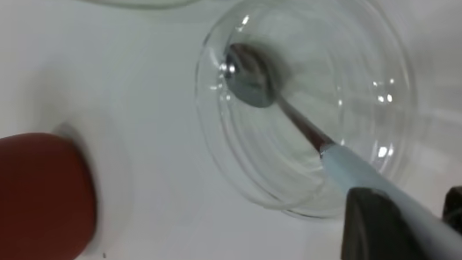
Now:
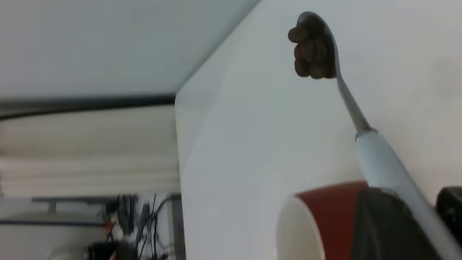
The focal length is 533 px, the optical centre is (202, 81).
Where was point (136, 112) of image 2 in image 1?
out of view
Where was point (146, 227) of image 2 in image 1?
out of view
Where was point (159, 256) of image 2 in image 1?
out of view
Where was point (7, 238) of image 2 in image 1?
out of view
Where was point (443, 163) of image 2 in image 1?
[91, 101]
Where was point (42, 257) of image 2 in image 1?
out of view
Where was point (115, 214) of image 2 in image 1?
out of view
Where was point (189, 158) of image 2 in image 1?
out of view
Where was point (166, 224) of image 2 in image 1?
out of view
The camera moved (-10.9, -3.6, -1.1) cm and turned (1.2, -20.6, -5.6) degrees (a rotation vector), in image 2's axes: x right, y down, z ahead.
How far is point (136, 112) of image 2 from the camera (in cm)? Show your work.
In image 1: out of view, so can't triangulate
Depth ≈ 99.6 cm
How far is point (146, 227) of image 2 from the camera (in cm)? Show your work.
In image 1: out of view, so can't triangulate
Depth ≈ 157.5 cm
